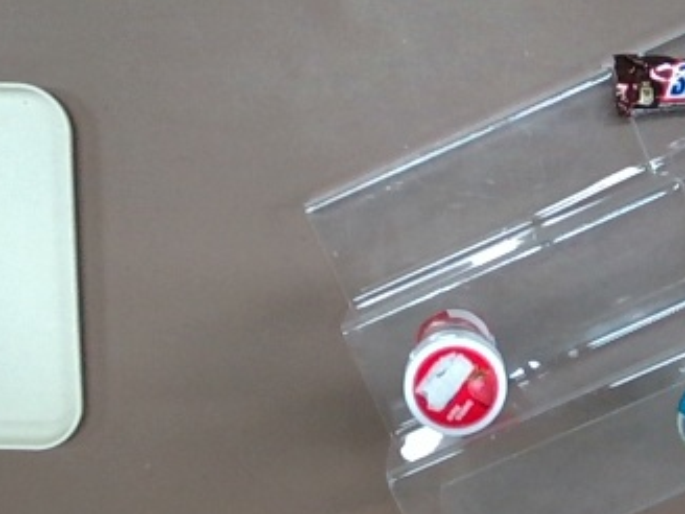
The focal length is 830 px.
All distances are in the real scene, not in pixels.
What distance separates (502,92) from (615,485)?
10.62 inches

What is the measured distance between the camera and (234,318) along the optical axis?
1.992ft

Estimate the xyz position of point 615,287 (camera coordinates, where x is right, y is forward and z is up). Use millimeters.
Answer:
(192, 566, -21)

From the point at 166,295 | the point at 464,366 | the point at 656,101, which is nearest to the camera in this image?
the point at 464,366

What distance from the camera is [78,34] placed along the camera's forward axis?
23.53 inches

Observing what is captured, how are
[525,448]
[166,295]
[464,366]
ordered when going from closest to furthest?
1. [464,366]
2. [525,448]
3. [166,295]

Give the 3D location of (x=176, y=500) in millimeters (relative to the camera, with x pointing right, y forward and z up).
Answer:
(-119, 633, -178)

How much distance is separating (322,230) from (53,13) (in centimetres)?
23.1

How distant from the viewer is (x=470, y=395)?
0.399 metres

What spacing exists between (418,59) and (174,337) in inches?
10.31

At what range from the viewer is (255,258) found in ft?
1.967

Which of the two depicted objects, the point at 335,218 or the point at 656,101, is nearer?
the point at 656,101

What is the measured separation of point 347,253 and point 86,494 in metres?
0.263

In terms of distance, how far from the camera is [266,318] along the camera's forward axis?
604mm

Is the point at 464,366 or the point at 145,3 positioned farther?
the point at 145,3

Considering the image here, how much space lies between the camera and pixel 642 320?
1.846ft

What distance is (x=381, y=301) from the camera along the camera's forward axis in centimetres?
57.4

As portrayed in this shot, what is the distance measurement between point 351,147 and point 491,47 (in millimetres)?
118

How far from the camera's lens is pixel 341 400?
23.89 inches

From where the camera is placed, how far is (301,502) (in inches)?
24.40

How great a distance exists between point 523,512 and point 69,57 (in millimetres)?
428

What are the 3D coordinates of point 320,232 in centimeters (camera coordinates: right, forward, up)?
(-1.5, 58.9, 1.7)
